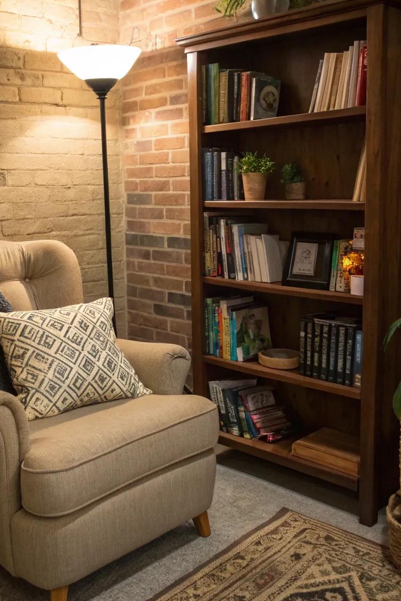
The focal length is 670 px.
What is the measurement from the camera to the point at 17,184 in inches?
124

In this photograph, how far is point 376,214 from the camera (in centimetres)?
226

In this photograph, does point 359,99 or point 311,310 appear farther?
point 311,310

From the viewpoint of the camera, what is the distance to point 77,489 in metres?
1.89

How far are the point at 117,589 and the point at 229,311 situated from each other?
1.22m

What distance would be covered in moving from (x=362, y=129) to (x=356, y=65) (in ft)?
1.07

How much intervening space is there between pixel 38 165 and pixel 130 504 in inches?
71.2

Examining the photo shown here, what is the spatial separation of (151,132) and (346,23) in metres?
1.29

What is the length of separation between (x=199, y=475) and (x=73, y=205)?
1658 millimetres

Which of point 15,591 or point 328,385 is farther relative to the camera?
point 328,385

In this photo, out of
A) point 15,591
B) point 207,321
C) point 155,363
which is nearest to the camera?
point 15,591

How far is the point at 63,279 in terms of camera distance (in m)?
2.76

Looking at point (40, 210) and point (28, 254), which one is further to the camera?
point (40, 210)

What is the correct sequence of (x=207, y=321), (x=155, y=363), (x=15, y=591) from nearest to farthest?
(x=15, y=591), (x=155, y=363), (x=207, y=321)

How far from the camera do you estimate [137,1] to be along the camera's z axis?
11.2 ft

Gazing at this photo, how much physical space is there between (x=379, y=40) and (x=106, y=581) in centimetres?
195

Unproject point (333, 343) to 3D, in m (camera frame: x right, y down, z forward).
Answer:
(0.50, 0.16, 2.55)

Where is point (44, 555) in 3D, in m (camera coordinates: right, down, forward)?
(-0.44, 0.71, 1.89)

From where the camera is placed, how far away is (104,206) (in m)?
3.51

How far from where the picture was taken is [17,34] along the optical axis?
3.07 m

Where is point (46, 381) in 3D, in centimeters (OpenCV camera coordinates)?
(-51, 27, 224)

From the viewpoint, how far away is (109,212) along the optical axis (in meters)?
3.39

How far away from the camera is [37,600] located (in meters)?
2.06
